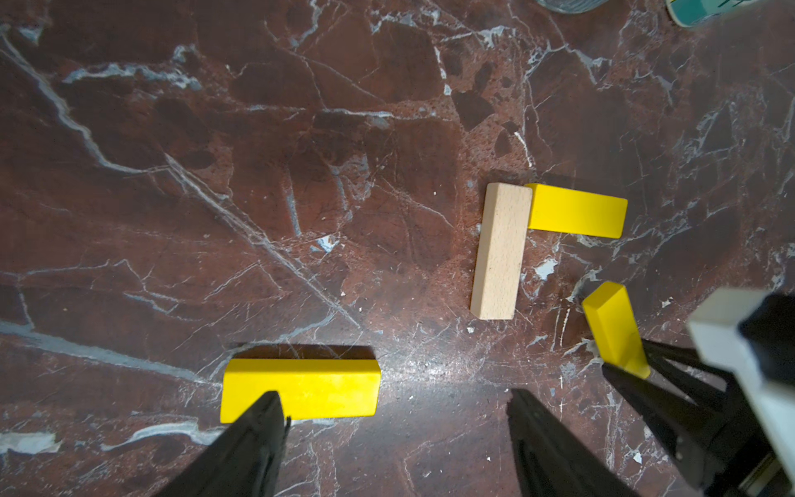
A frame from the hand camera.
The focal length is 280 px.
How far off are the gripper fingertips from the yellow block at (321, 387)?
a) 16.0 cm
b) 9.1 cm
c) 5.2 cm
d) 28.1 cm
b
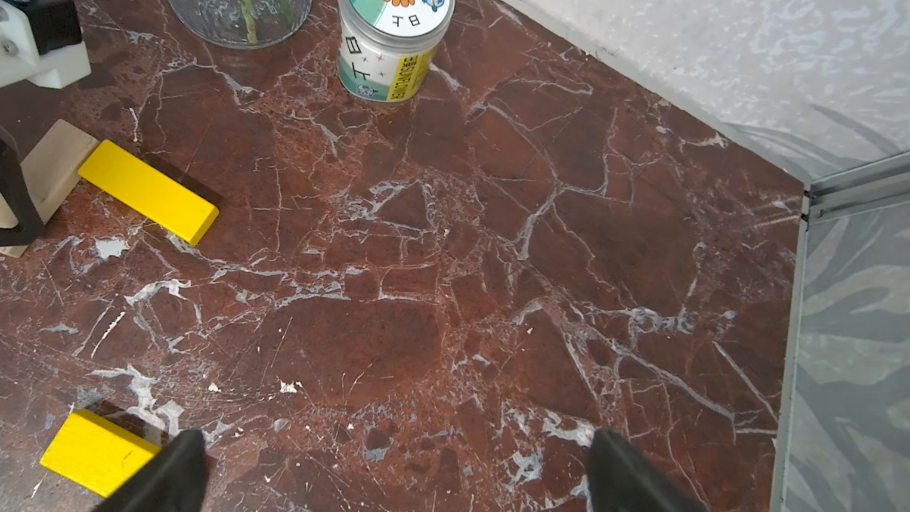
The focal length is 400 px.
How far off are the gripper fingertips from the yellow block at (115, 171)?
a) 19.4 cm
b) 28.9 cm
b
